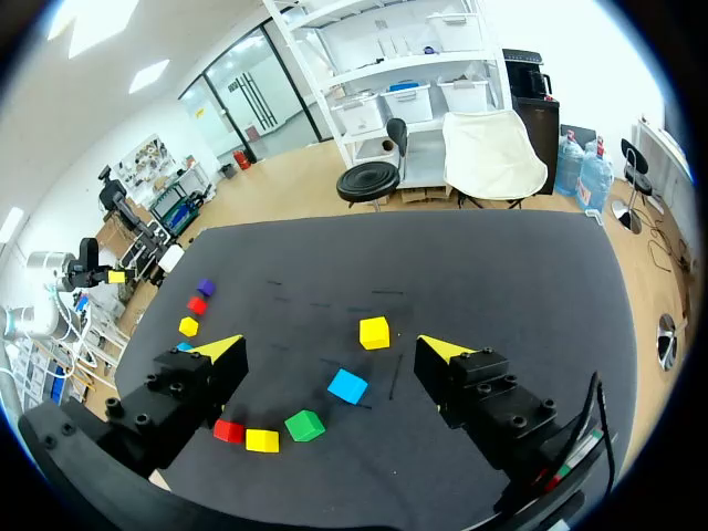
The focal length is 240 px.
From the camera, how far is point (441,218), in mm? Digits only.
380
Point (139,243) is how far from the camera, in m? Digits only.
2.670
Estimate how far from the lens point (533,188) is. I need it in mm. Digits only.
764
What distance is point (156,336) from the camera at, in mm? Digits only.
470
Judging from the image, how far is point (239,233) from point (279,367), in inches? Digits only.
17.6
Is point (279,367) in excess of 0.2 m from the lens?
Yes
